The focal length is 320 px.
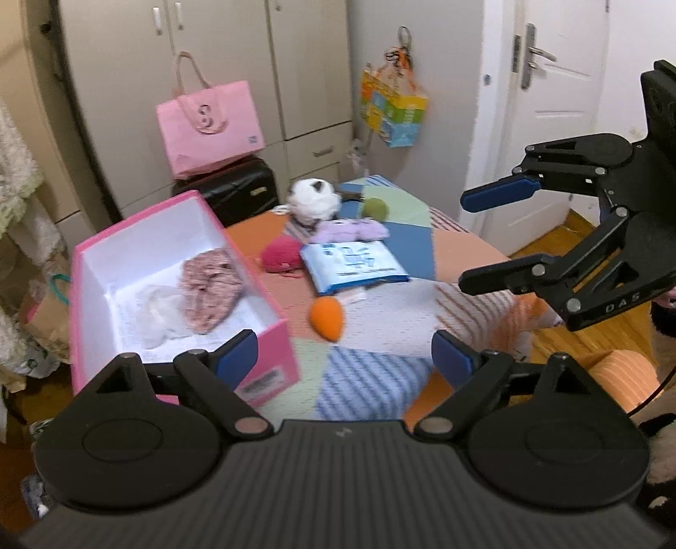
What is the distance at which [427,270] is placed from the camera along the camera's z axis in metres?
0.43

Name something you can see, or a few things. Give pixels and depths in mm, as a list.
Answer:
- white door (558,96): 847 mm
- lilac plush (352,231): 436 mm
- floral scrunchie (209,283): 380 mm
- green ball (375,208): 497 mm
- black suitcase (235,194): 959 mm
- magenta soft toy (281,255): 423 mm

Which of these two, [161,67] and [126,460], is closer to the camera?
[126,460]

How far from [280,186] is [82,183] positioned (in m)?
0.87

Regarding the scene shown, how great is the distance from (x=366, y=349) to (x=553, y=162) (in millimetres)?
270

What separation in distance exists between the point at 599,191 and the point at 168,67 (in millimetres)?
1119

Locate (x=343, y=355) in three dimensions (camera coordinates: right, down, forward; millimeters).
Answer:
(2, 106, 343)

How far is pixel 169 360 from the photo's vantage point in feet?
1.09

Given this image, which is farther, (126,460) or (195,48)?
(195,48)

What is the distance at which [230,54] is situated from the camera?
0.87m

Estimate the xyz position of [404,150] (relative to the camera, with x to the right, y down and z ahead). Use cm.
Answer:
(24.4, -42.7, 114.7)

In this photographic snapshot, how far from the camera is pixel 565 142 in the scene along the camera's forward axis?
6.71 inches

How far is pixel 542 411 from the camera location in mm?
55

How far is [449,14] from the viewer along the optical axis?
0.67 m

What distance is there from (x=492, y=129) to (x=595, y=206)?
1053 millimetres

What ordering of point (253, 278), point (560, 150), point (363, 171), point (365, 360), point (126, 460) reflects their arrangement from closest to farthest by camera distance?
point (126, 460) < point (560, 150) < point (253, 278) < point (365, 360) < point (363, 171)

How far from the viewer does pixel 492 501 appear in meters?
0.03

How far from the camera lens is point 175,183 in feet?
3.23
